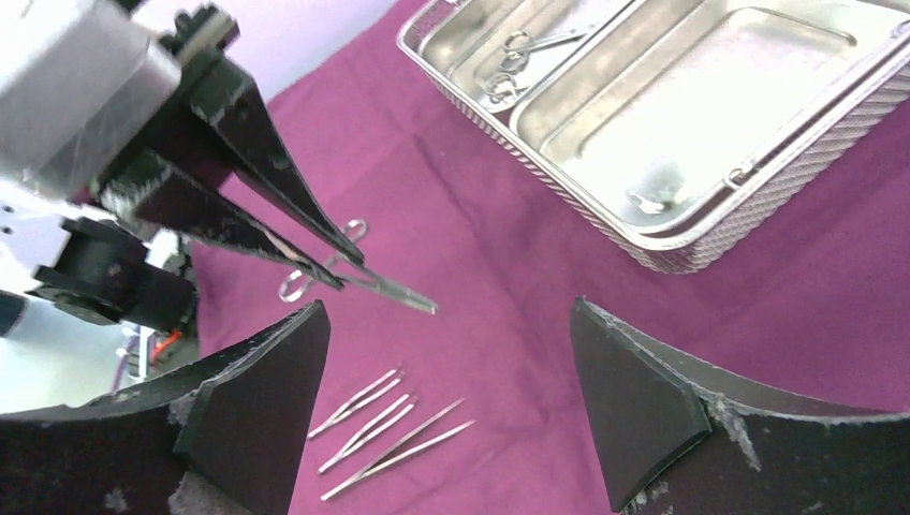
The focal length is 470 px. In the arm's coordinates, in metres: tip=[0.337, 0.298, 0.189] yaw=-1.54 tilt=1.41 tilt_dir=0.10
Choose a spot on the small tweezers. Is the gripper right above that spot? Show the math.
Small tweezers: at (365, 396)
Going straight down, the gripper lands at: (570, 410)
Gap right in the image ≈ -0.159 m
Gap up in the image ≈ 0.026 m
Image right, in the arm's axes = (cos(yaw), sin(yaw)) = (cos(-1.54), sin(-1.54)) = (0.031, -1.000)
Image up, in the arm's axes = (-sin(yaw), cos(yaw)) = (1.000, 0.031)
Move = gap right · image right + gap up · image up = -0.159 · (0.031, -1.000) + 0.026 · (1.000, 0.031) = (0.021, 0.160) m
Goal = tip + move = (0.337, 0.298) + (0.021, 0.160) = (0.358, 0.458) m
Distance to move = √(0.021² + 0.160²) = 0.161 m
Lined up (within 0.02 m)? 0.161 ≥ 0.02, so no
